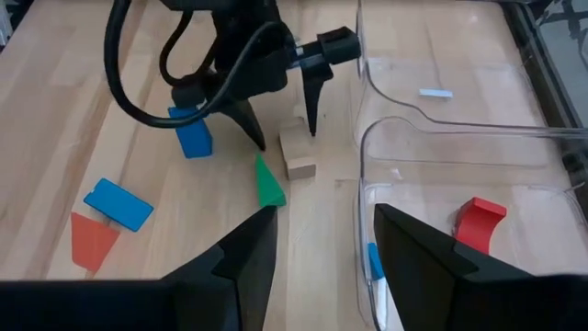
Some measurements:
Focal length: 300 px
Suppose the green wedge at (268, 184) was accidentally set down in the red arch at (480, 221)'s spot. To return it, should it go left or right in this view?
left
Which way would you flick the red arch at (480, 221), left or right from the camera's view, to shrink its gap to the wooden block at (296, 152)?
left
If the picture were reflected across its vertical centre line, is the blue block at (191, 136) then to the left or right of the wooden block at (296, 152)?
right
